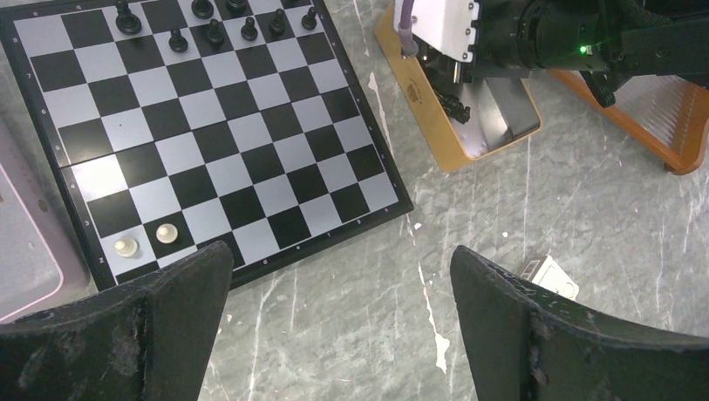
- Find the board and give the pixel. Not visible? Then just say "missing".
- column 221, row 124
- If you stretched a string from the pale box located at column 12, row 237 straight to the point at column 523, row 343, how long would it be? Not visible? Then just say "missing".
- 0.368 metres
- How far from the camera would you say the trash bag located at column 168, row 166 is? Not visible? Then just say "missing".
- missing
